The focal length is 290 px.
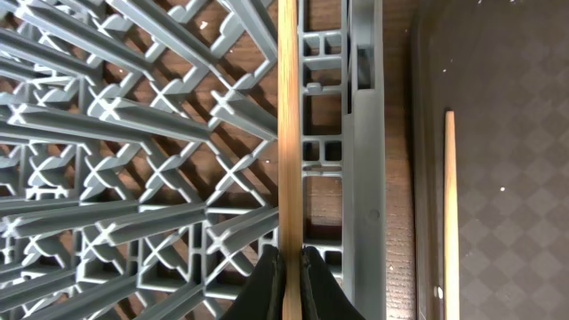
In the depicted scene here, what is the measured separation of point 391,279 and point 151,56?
0.744 feet

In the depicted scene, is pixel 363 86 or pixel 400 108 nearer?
pixel 363 86

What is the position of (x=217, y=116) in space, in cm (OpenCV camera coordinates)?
(-2.7, -1.7, 11.2)

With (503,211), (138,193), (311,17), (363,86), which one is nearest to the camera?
(363,86)

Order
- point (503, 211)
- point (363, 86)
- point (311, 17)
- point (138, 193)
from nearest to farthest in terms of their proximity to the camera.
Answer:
point (363, 86), point (503, 211), point (311, 17), point (138, 193)

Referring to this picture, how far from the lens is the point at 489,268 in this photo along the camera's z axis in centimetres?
16.6

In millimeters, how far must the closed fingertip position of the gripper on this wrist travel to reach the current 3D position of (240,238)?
30

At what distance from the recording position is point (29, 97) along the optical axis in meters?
0.23

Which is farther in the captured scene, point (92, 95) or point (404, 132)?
point (92, 95)

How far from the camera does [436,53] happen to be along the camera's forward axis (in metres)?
0.18

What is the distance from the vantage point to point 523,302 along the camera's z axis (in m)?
0.16

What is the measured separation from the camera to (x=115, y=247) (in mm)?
210

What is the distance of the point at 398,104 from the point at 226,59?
0.409 ft

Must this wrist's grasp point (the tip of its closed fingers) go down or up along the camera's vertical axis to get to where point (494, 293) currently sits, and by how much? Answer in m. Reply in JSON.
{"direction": "down", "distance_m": 0.043}

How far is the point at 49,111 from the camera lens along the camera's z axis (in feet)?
0.47

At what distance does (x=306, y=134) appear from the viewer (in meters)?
0.18

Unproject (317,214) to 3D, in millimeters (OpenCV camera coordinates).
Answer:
(20, 35, 185)

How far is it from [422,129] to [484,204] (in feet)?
0.19

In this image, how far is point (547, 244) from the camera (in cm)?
16.0

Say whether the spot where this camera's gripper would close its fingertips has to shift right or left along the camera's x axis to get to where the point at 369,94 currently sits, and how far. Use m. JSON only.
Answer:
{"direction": "right", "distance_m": 0.027}

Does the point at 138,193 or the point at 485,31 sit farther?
the point at 138,193

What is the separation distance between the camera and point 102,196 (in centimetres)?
21.8

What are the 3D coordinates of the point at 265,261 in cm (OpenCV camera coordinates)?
(-0.6, 2.8, 8.0)

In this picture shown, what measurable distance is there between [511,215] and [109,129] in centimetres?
24.6

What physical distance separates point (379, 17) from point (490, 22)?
0.13 metres

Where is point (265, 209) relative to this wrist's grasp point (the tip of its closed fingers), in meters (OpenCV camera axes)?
(-0.011, -0.006, 0.071)

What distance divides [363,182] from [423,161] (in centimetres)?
10.5
